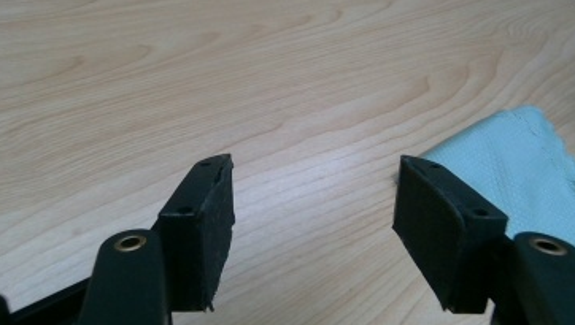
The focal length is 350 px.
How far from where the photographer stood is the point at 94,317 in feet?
0.16

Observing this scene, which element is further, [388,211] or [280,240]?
[388,211]

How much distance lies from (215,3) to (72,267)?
21.8cm

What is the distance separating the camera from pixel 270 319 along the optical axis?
0.485ft

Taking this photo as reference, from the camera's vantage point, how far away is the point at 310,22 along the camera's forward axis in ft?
0.93

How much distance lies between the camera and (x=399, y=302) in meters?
0.16

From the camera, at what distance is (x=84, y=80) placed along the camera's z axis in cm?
20.3

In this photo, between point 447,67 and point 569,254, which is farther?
point 447,67

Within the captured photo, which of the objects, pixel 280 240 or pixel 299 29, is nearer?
pixel 280 240

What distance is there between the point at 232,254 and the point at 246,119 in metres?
0.09

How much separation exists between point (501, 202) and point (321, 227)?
4.61 inches

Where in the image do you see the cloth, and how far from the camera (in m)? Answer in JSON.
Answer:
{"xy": [532, 168], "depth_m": 0.232}

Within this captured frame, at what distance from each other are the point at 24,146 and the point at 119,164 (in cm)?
4.7

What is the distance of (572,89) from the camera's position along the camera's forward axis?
305mm

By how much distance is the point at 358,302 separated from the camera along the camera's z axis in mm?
159

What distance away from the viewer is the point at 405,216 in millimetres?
88

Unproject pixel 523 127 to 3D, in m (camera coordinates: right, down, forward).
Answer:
(0.161, -0.024, 0.237)

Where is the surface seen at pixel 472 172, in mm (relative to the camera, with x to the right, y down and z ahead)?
(113, 6, 212)
